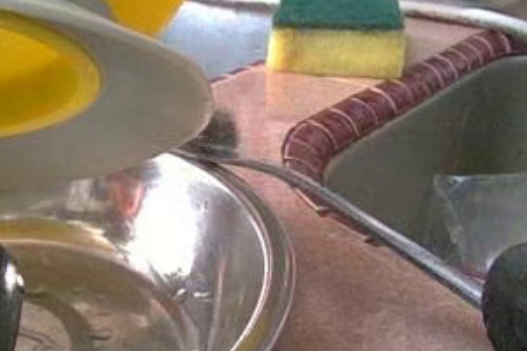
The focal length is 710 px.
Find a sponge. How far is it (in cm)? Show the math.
Position in the image: (332, 30)
Opposite edges: (272, 25), (404, 37)
Size in the image = √((404 − 272)² + (37 − 25)²) = 133 px
True size ≈ 6.5 cm
Depth = focal length × true size ÷ size in the image = 710 × 6.5 ÷ 133 = 34.7 cm
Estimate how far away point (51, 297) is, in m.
0.18
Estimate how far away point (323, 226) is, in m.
0.21
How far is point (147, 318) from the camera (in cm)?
17.2
